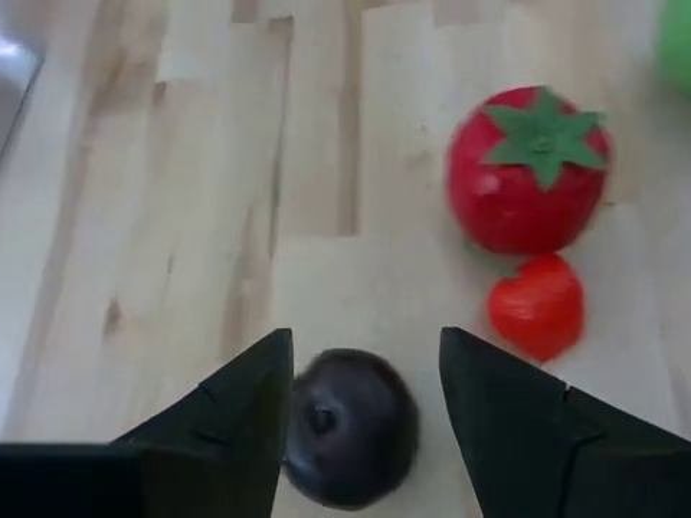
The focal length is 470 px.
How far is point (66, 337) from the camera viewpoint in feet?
0.771

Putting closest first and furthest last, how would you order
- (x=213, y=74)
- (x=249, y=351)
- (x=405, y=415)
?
(x=249, y=351) < (x=405, y=415) < (x=213, y=74)

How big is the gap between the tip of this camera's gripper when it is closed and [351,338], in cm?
11.0

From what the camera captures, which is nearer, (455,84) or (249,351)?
(249,351)

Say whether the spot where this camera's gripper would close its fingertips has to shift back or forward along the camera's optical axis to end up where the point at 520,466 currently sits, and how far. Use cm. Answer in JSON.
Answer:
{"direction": "back", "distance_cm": 3.7}

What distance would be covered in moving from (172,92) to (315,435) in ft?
0.758

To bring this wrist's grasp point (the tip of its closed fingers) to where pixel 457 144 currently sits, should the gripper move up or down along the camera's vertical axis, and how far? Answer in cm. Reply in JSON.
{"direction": "up", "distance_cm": 6.7}

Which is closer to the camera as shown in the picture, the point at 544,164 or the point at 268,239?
the point at 544,164

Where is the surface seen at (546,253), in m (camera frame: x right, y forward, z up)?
(0.083, 0.196, 0.002)

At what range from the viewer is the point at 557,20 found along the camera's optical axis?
27.2cm

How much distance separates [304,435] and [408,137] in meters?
0.166

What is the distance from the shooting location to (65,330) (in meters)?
0.236

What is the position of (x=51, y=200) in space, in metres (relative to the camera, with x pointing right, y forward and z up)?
(-0.175, 0.268, 0.035)

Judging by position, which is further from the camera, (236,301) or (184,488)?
(236,301)

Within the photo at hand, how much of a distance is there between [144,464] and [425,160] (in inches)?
9.12

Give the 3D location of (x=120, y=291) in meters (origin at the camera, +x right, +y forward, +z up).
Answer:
(-0.119, 0.241, -0.017)

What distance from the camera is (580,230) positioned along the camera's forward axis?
19.0cm

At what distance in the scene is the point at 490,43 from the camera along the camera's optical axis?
27.2 centimetres

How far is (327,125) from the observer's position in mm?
265

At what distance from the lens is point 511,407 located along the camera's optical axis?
0.075 metres

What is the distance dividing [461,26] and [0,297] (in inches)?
12.05

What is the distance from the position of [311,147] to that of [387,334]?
0.371 ft

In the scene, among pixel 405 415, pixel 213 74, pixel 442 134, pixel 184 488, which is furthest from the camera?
pixel 213 74

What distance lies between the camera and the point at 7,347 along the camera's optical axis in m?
0.237

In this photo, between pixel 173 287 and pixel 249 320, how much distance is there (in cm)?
4.7

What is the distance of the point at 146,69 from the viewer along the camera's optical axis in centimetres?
29.8

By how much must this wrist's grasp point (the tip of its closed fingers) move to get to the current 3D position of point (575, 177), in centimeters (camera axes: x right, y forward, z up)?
(7.8, 6.3, 5.0)
